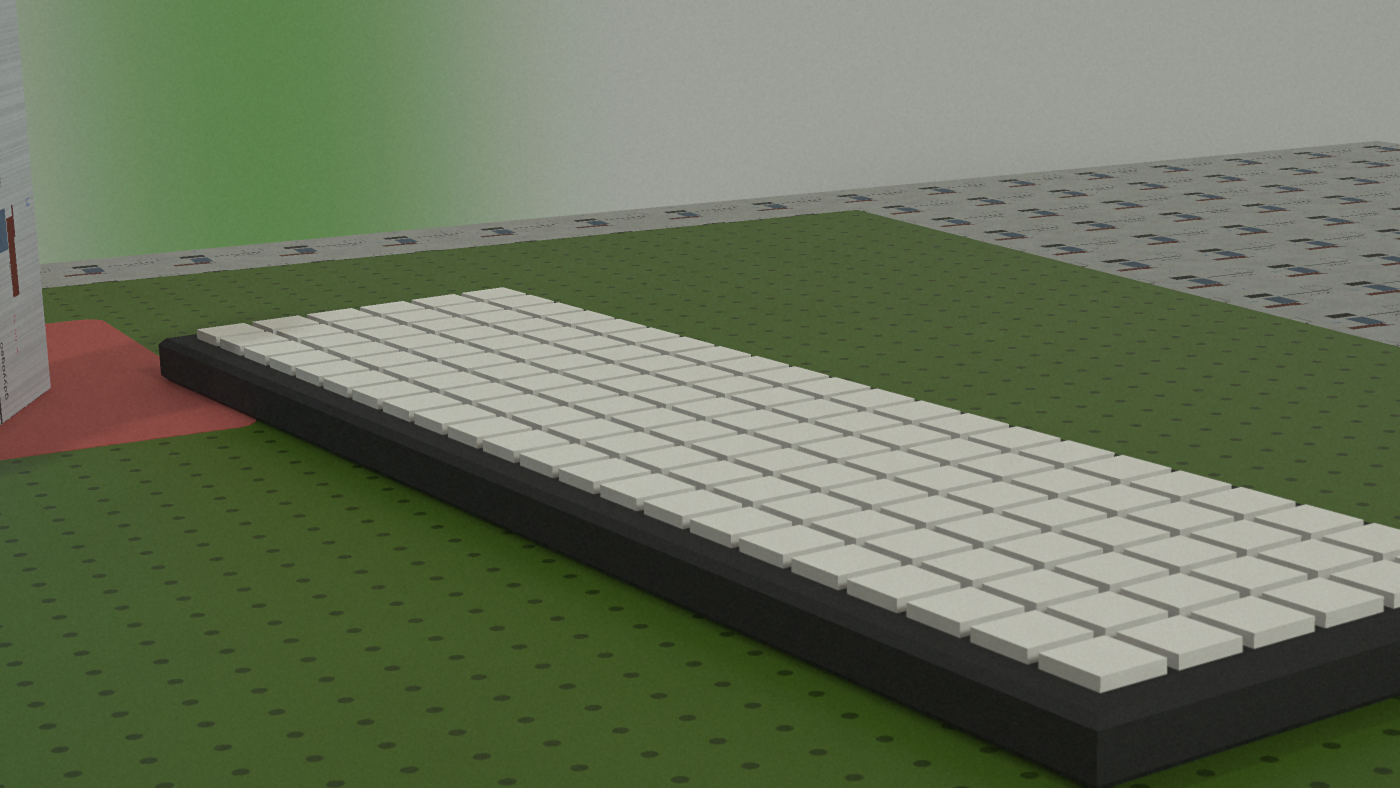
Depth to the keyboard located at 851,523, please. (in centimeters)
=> 50.9
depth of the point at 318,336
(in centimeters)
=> 73.4
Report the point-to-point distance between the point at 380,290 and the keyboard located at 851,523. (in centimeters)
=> 43.4
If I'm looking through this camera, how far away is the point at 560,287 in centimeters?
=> 90.3
